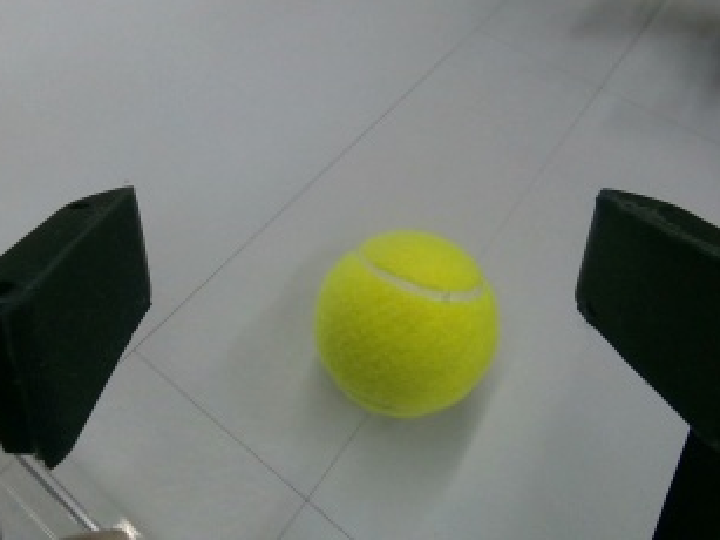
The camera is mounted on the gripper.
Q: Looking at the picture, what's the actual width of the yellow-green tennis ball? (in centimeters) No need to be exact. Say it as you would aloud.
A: Six centimetres.
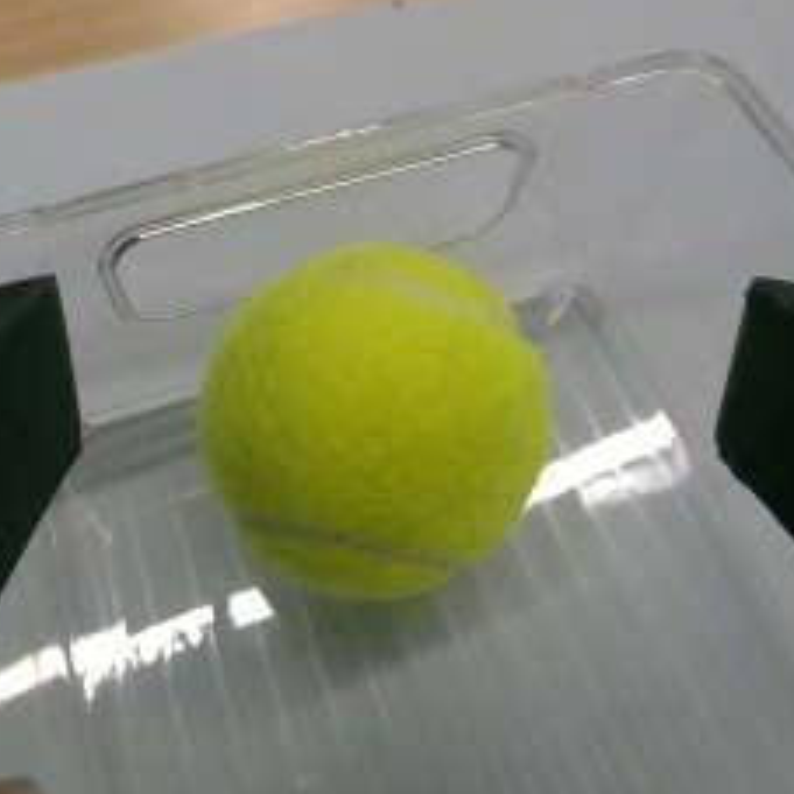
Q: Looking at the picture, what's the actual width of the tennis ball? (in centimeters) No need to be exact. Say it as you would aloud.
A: Six centimetres.
